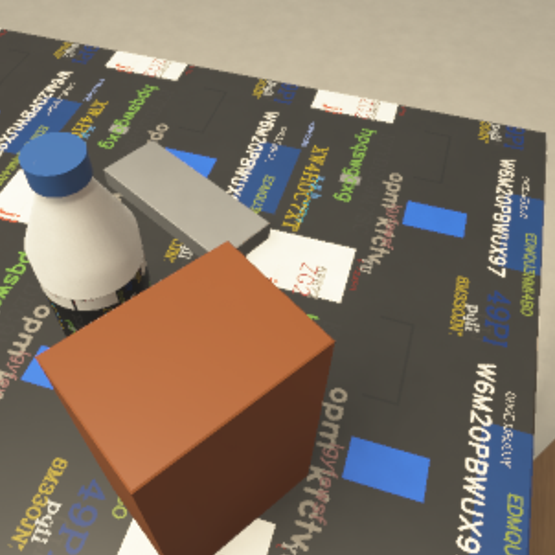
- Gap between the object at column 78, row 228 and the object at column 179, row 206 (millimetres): 67 millimeters
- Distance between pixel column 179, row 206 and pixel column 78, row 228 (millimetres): 195 millimeters
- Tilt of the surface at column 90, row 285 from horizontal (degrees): 89 deg
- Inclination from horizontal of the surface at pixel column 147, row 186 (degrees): 1 deg
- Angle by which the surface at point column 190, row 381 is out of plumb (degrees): 90 deg
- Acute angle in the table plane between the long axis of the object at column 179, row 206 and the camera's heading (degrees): 49 deg
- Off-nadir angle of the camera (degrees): 38 deg
